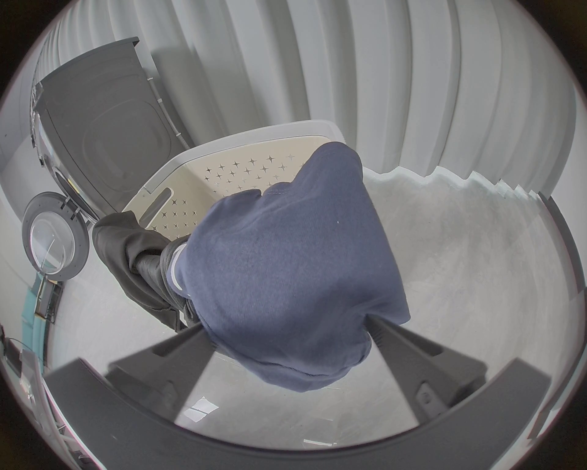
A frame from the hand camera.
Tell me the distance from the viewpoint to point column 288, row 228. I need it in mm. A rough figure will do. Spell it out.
seventy-one millimetres
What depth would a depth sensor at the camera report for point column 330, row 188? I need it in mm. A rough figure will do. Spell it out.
eighty-one millimetres
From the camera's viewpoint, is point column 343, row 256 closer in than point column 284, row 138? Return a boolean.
true
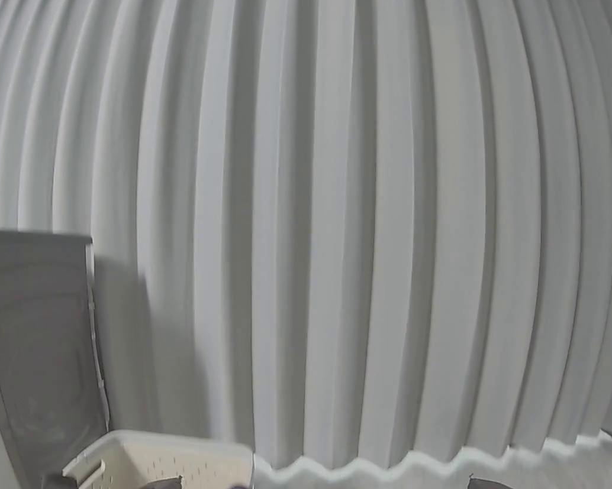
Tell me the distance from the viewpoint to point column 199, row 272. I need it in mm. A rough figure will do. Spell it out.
one thousand sixteen millimetres
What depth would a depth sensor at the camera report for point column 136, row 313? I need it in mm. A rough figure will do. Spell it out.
one thousand six millimetres
